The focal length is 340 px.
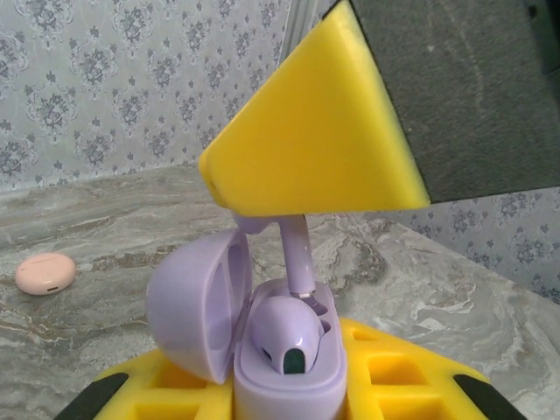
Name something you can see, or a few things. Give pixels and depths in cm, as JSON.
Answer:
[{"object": "pink round disc", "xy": [45, 272], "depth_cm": 32.1}, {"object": "small lavender charging case", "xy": [289, 394], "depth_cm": 5.2}, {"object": "lavender earbud", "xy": [297, 254], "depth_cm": 7.4}]

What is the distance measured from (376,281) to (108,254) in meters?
0.341

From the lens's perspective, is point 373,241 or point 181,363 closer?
point 181,363

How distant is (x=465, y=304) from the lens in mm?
464

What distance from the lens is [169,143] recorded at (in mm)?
652

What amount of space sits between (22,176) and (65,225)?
13.6cm

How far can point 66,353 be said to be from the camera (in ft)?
0.913

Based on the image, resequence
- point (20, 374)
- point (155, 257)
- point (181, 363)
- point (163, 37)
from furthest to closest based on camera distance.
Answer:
point (163, 37)
point (155, 257)
point (20, 374)
point (181, 363)

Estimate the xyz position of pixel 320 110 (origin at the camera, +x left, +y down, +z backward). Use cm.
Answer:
(-0.6, -1.5, -5.2)

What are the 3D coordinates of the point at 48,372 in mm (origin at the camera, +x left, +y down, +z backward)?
(177, 125, -262)

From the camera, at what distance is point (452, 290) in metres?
0.487

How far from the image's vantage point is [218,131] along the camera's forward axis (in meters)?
0.740

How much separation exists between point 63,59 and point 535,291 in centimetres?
81.7

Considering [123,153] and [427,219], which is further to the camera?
[427,219]

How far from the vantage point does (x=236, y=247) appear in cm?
7.5

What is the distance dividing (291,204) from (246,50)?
28.42 inches

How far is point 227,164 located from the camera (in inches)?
2.53

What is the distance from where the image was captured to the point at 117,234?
42.8 cm
